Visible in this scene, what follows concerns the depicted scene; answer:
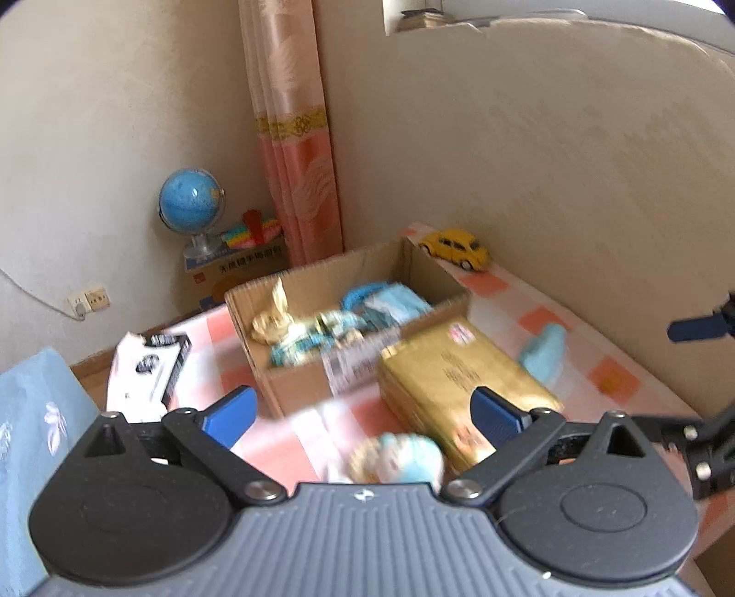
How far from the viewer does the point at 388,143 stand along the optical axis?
61.9 cm

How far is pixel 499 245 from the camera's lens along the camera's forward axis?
18.73 inches

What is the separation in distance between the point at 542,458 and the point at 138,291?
136.3cm

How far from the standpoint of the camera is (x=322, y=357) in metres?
0.282

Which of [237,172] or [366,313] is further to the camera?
[237,172]

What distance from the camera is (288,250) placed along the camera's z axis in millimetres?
1034

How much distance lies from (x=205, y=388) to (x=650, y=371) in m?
0.522

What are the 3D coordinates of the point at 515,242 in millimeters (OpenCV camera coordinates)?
(217, -94, 445)

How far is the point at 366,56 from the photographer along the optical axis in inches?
21.61

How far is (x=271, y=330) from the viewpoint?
363 millimetres

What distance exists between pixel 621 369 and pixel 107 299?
146.0 cm

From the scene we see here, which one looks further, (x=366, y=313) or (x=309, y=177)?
(x=309, y=177)

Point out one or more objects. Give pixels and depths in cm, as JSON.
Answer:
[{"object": "small plush", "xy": [404, 459], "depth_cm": 21.2}]

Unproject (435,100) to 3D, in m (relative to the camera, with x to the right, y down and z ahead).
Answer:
(0.115, -0.328, 0.459)

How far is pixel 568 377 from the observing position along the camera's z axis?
1.014 feet

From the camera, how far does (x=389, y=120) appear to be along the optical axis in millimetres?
586

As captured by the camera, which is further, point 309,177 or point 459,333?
point 309,177

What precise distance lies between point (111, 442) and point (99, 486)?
0.031m
